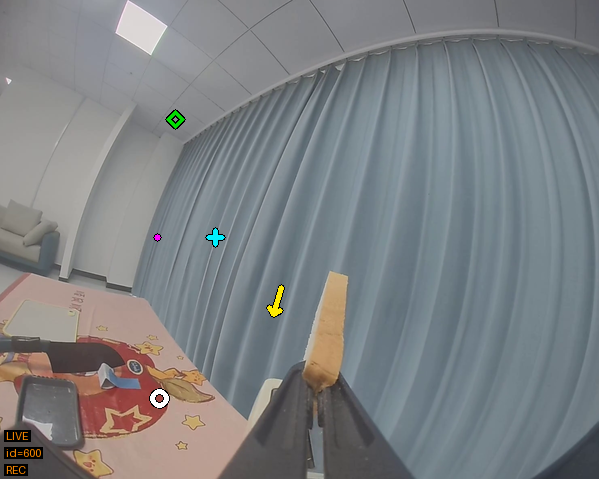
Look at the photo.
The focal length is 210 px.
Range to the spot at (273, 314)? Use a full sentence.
From where the picture was taken, the spot at (273, 314) is about 1.03 m away.

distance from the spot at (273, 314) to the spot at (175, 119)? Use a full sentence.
A string stretched from the spot at (273, 314) to the spot at (175, 119) would measure 3.52 m.

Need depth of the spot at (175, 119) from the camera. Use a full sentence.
The depth at the spot at (175, 119) is 2.90 m.

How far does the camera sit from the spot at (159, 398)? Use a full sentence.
The z-distance from the camera to the spot at (159, 398) is 0.30 m.

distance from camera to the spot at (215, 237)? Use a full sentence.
The estimated depth of the spot at (215, 237) from the camera is 1.58 m.

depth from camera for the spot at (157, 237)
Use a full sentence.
The spot at (157, 237) appears at a camera distance of 2.72 m.

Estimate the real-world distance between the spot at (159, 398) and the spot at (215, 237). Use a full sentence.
The spot at (159, 398) and the spot at (215, 237) sit about 1.37 m from each other.

